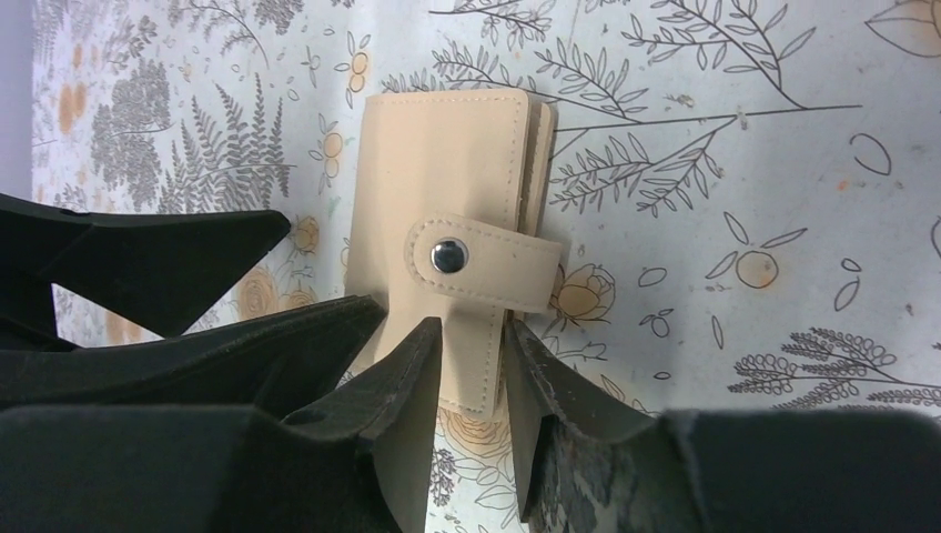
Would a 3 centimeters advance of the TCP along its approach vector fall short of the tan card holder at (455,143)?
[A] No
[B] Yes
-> B
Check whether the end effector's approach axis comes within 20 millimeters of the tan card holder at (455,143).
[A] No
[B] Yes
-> A
